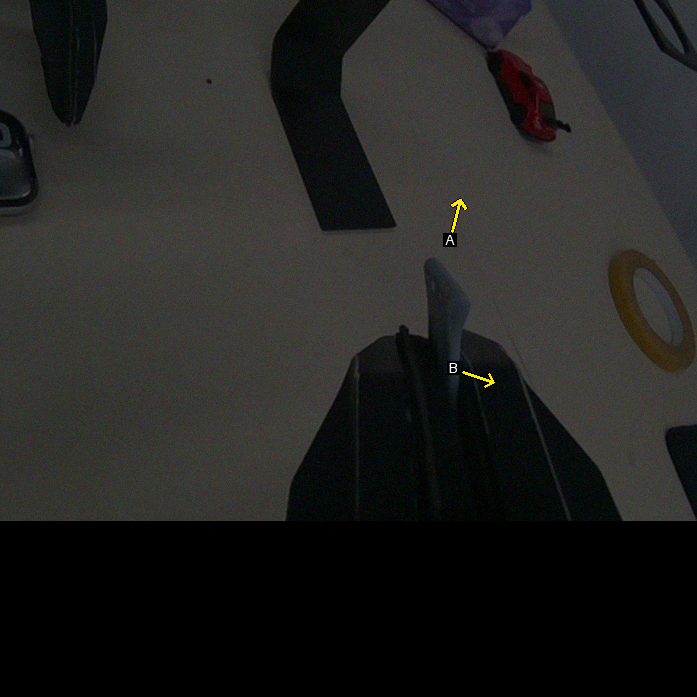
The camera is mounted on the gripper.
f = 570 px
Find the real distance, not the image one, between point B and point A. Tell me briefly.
Straight-line distance, point B to point A: 33.2cm.

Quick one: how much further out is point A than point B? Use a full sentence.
How much farther point A is than point B from the camera: 32.2cm.

